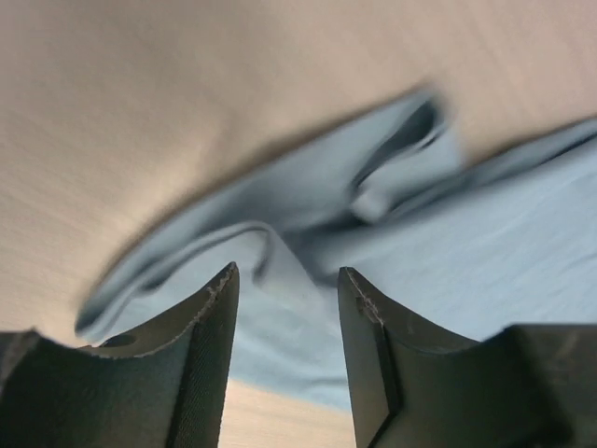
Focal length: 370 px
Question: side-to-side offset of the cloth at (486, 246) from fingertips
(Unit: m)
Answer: right: 0.155 m

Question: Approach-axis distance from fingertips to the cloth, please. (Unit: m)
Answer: 0.092 m

